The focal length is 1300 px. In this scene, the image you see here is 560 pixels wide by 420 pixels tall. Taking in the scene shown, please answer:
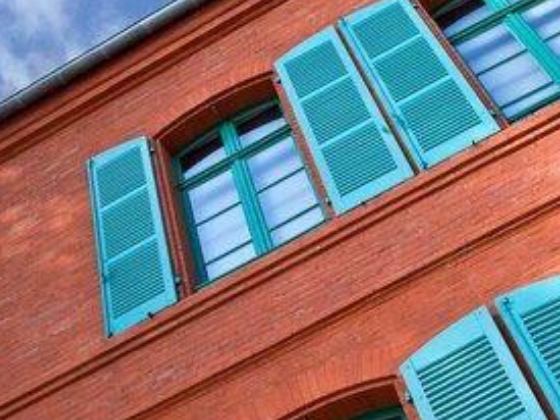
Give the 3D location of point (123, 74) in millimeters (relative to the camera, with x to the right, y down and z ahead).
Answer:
(-1220, -1053, 10063)

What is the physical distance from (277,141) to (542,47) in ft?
6.30

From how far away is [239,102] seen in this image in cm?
949

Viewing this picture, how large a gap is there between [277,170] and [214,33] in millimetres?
1649

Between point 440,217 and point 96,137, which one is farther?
point 96,137

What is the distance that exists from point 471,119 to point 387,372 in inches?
73.0

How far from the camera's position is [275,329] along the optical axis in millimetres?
7282

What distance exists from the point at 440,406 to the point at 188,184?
3.45m

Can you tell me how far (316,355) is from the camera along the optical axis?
7.00m

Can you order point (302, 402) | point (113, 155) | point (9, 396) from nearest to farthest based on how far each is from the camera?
point (302, 402)
point (9, 396)
point (113, 155)

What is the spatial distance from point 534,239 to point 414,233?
2.46 feet

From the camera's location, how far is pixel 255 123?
9485mm

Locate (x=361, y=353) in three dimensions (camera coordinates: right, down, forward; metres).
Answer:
(0.42, 0.75, 6.80)

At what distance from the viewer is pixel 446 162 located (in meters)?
7.54

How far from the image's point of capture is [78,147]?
32.3 feet

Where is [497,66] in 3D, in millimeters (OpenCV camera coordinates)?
(1429, -943, 8539)

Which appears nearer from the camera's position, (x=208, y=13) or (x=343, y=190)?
(x=343, y=190)

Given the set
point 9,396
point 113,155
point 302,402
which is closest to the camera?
point 302,402

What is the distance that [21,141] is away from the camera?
400 inches

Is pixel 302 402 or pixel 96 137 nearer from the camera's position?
pixel 302 402

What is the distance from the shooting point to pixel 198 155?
955 centimetres

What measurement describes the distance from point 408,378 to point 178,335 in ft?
5.70

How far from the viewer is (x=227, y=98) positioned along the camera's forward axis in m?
9.45
